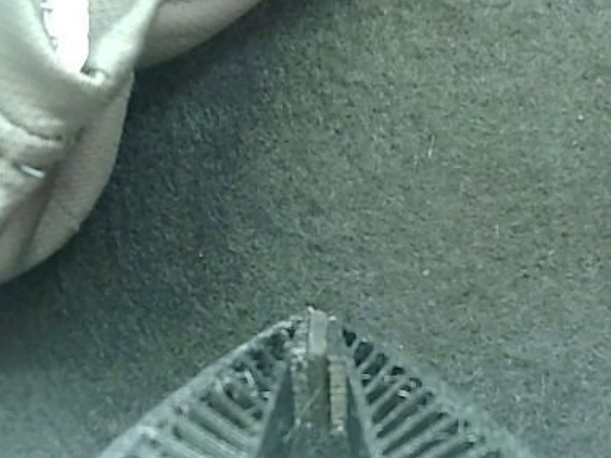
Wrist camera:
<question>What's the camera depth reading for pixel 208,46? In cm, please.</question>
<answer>About 14.7 centimeters from the camera.</answer>
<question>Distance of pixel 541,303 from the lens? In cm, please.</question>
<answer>Looks like 12.9 centimeters.</answer>
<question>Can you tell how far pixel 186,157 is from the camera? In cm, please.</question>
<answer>I'd estimate 14.4 centimeters.</answer>
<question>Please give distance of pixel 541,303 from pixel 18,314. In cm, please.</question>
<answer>I'd say 10.1 centimeters.</answer>
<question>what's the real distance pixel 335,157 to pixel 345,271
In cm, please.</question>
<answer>I get 2.2 centimeters.</answer>
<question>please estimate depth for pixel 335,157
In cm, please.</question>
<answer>About 13.9 centimeters from the camera.</answer>
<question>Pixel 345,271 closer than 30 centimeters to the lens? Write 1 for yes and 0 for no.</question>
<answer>1</answer>
